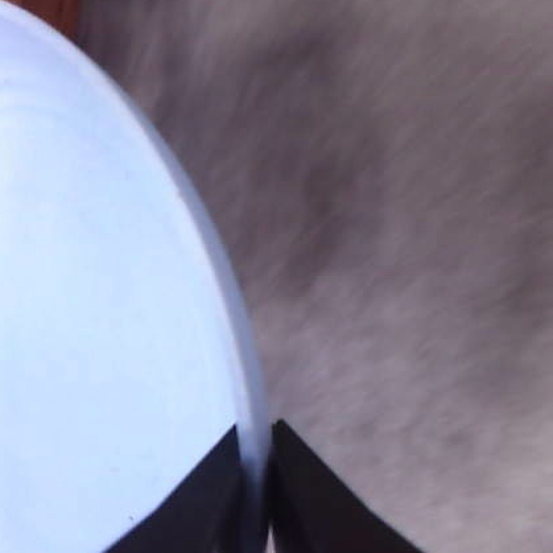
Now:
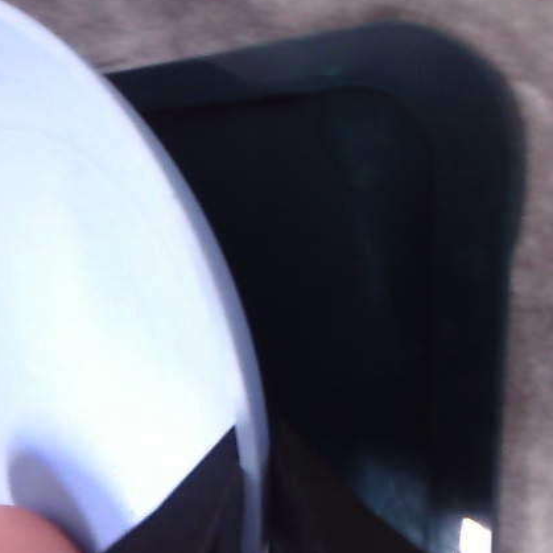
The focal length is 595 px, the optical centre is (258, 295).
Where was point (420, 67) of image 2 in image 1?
out of view
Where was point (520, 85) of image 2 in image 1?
out of view
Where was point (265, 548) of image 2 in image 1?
on the gripper
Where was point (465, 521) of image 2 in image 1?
out of view
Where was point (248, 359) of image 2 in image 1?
moved
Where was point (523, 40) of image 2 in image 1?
out of view
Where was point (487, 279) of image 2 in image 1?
out of view
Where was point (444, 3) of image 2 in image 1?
out of view
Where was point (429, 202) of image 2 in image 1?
out of view
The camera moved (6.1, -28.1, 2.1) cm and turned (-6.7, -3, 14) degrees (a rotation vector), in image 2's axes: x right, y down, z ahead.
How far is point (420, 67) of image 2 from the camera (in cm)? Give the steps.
Same point in image 1: out of view, so can't triangulate
Estimated depth ~ 9.4 cm
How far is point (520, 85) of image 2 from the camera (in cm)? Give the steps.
Same point in image 1: out of view, so can't triangulate
Estimated depth ~ 9.4 cm
